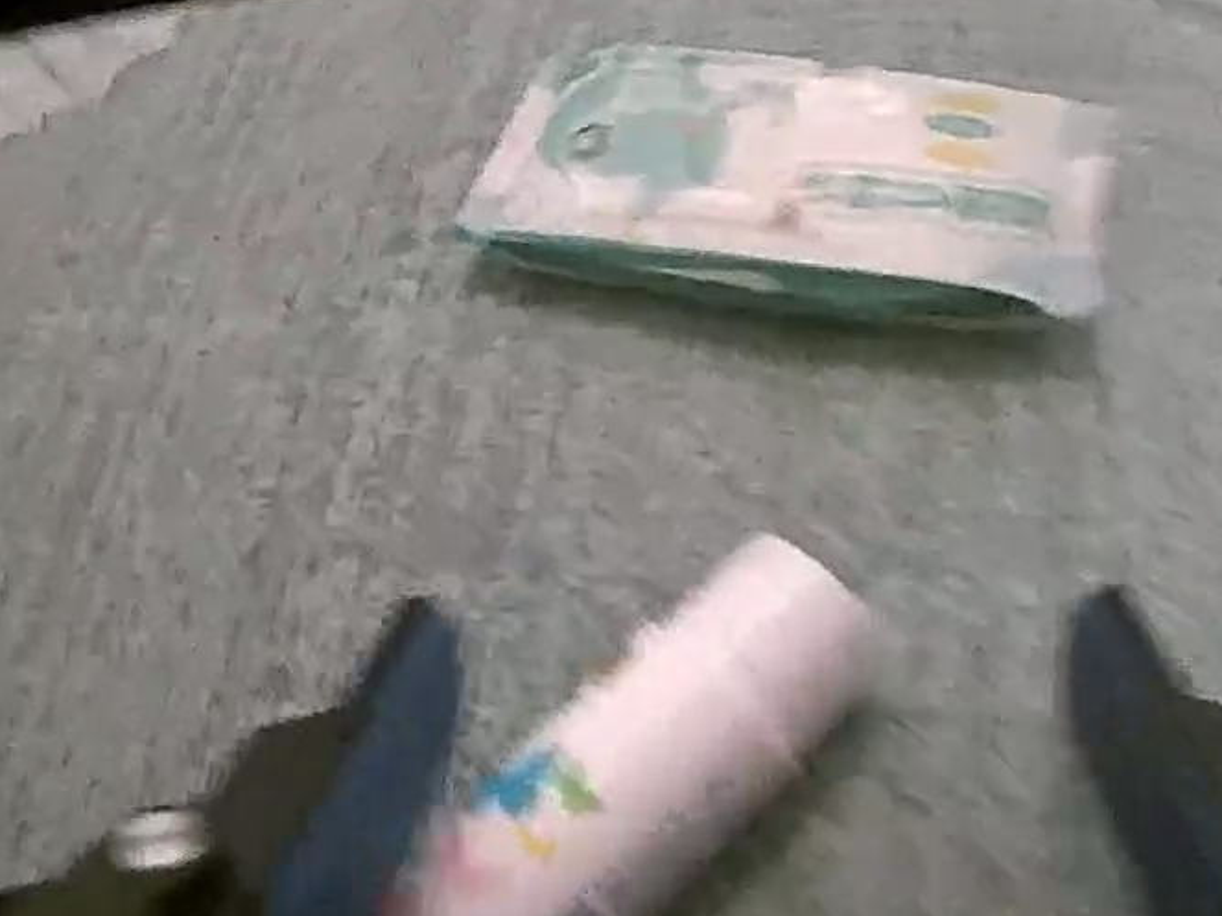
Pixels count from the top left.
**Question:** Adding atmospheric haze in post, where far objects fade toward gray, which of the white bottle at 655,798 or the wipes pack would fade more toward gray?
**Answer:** the wipes pack

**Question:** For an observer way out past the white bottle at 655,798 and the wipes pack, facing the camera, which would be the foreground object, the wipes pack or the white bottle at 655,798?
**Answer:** the wipes pack

